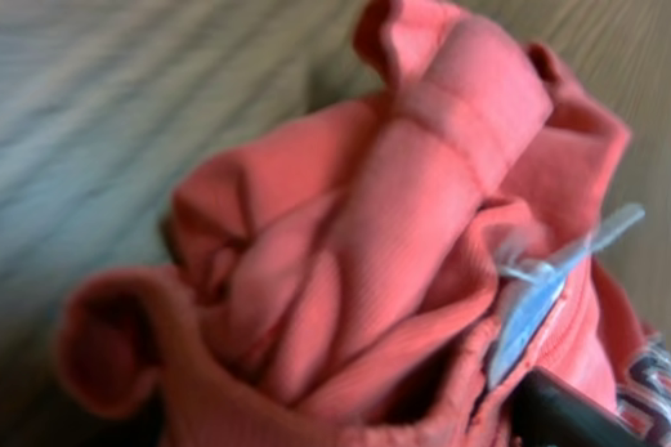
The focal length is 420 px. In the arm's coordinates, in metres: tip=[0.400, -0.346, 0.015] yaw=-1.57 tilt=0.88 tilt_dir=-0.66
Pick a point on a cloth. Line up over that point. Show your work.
Cloth: at (304, 339)
Spot straight below the gripper: (374, 380)
Gap right in the image ~ -0.025 m
Gap up in the image ~ 0.010 m
Image right, in the arm's axes = (cos(yaw), sin(yaw)) = (cos(-1.57), sin(-1.57)) = (0.001, -1.000)
Image up, in the arm's axes = (-sin(yaw), cos(yaw)) = (1.000, 0.001)
Move = gap right * image right + gap up * image up = -0.025 * (0.001, -1.000) + 0.010 * (1.000, 0.001) = (0.010, 0.025) m
New position = tip + move = (0.400, -0.346) + (0.010, 0.025) = (0.410, -0.321) m
Distance to move = sqrt(0.010**2 + 0.025**2) = 0.027 m
Lined up already (within 0.02 m)? 0.027 >= 0.02, so no
